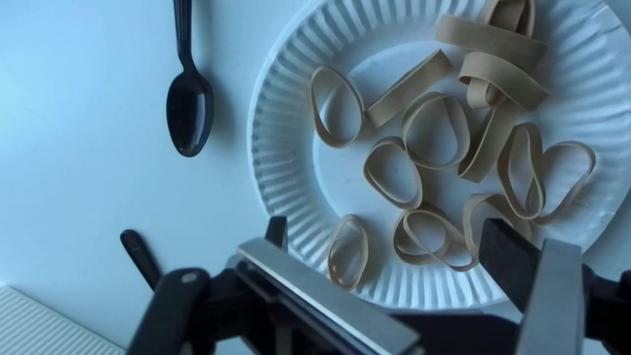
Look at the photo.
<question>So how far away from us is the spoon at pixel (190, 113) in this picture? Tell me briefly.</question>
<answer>I'd say 24.7 cm.</answer>
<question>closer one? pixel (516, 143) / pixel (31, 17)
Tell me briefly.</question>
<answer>Pixel (516, 143) is nearer the lens.</answer>
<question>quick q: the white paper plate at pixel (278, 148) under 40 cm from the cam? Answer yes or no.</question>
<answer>Yes.</answer>
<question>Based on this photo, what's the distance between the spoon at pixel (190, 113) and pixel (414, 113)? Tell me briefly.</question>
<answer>Close to 14.8 cm.</answer>
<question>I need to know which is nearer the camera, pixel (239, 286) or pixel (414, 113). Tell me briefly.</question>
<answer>Closer: pixel (239, 286)</answer>
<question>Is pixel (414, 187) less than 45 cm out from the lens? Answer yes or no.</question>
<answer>Yes.</answer>
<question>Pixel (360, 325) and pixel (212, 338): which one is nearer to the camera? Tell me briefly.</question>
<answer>The nearer one is pixel (360, 325).</answer>
